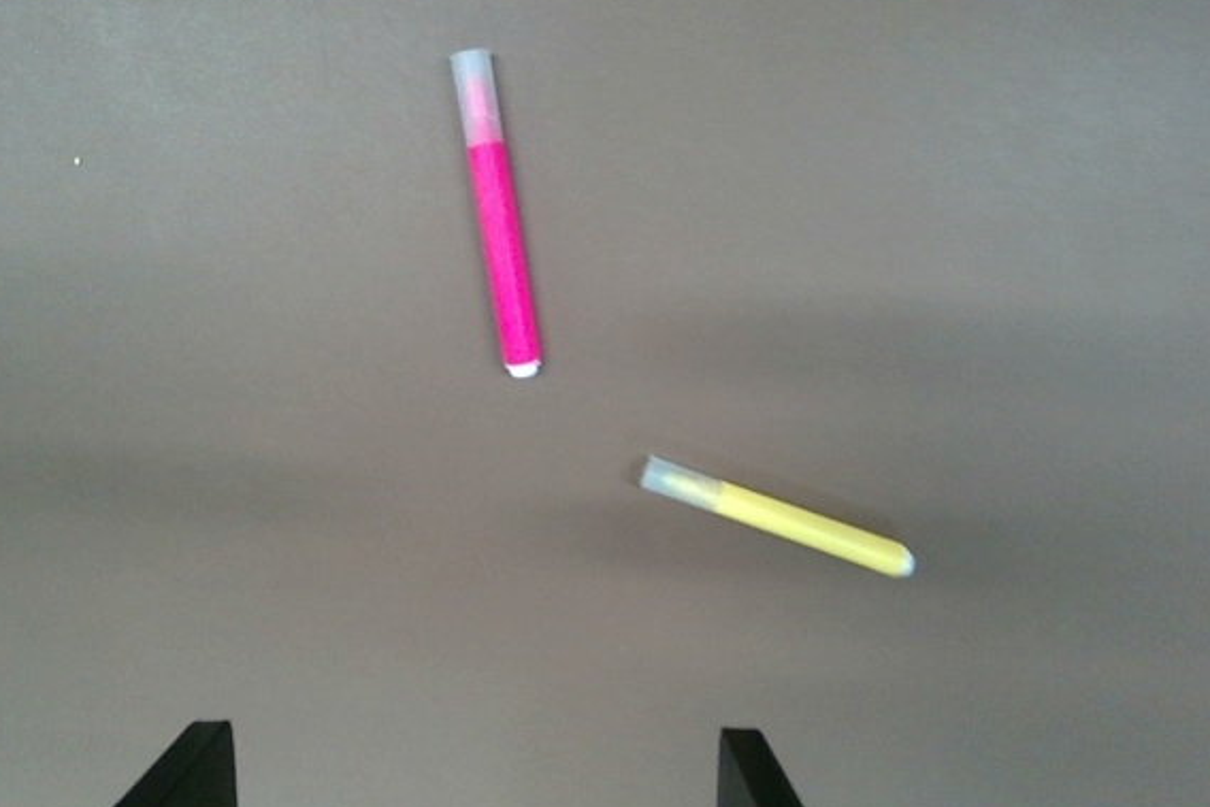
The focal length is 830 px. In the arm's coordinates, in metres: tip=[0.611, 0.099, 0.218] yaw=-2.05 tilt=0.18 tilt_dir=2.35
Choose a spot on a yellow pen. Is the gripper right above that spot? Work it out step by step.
Yellow pen: pixel (665, 478)
Spot straight below the gripper: (538, 439)
Error right in the image ≈ 0.058 m
Error up in the image ≈ -0.017 m
Image right, in the arm's axes = (cos(yaw), sin(yaw)) = (cos(-2.05), sin(-2.05)) = (-0.461, -0.887)
Image up, in the arm's axes = (-sin(yaw), cos(yaw)) = (0.887, -0.461)
Move = error right · image right + error up · image up = 0.058 · (-0.461, -0.887) + (-0.017) · (0.887, -0.461) = (-0.042, -0.044) m
Goal = tip + move = (0.611, 0.099) + (-0.042, -0.044) = (0.569, 0.055) m
Length of the move = √((-0.042)² + (-0.044)²) = 0.061 m
Lined up (within 0.02 m)? 0.061 ≥ 0.02, so no
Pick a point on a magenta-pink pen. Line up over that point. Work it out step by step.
Magenta-pink pen: pixel (488, 167)
Spot straight below the gripper: (538, 439)
Error right in the image ≈ -0.019 m
Error up in the image ≈ 0.119 m
Image right, in the arm's axes = (cos(yaw), sin(yaw)) = (cos(-2.05), sin(-2.05)) = (-0.461, -0.887)
Image up, in the arm's axes = (-sin(yaw), cos(yaw)) = (0.887, -0.461)
Move = error right · image right + error up · image up = -0.019 · (-0.461, -0.887) + 0.119 · (0.887, -0.461) = (0.114, -0.038) m
Goal = tip + move = (0.611, 0.099) + (0.114, -0.038) = (0.725, 0.061) m
Length of the move = √(0.114² + (-0.038)²) = 0.120 m
Lined up to begin with (within 0.02 m)? 0.120 ≥ 0.02, so no
